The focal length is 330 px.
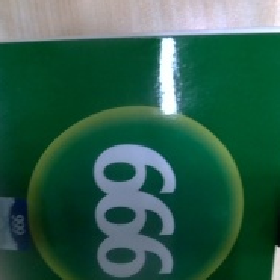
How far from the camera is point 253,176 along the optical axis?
0.081 metres

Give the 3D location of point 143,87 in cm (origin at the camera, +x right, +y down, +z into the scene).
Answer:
(0.0, -1.2, 7.4)

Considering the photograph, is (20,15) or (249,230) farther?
(20,15)

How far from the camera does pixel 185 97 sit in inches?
2.96

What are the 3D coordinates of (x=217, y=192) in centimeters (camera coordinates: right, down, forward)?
(1.8, 1.3, 8.1)

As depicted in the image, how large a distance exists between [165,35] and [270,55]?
0.023 m

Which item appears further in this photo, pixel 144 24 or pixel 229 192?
pixel 144 24

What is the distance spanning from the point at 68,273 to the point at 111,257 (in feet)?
0.039

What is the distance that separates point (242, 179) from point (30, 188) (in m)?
0.051

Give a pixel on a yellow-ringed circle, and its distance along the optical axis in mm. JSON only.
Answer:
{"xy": [134, 118], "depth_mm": 75}

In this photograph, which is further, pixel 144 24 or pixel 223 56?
pixel 144 24

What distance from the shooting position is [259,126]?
3.10 inches

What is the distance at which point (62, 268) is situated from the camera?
0.082 m

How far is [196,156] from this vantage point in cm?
7.8

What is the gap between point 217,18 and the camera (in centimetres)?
14.9

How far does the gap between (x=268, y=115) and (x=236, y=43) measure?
0.018 metres

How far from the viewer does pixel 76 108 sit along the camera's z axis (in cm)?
7.4

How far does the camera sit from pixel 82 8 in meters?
0.142
